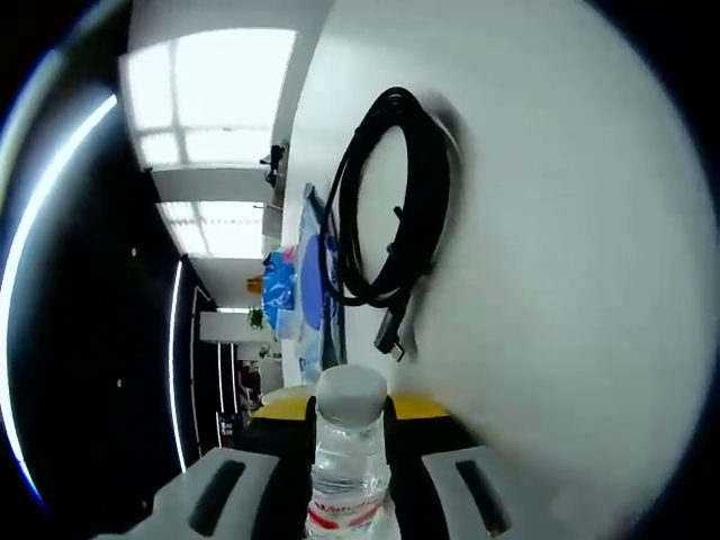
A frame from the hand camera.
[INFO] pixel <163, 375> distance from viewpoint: 110.9 inches.
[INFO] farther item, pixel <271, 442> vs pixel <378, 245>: Pixel <378, 245>.
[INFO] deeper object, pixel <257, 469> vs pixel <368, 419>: Pixel <368, 419>.
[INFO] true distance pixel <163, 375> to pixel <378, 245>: 175.9 inches.
